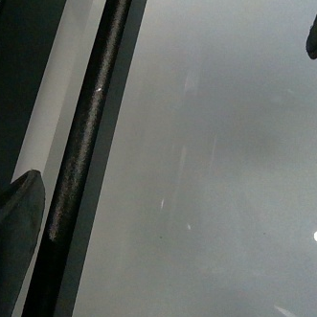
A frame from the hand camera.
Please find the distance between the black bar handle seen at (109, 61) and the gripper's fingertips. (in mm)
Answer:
39 millimetres
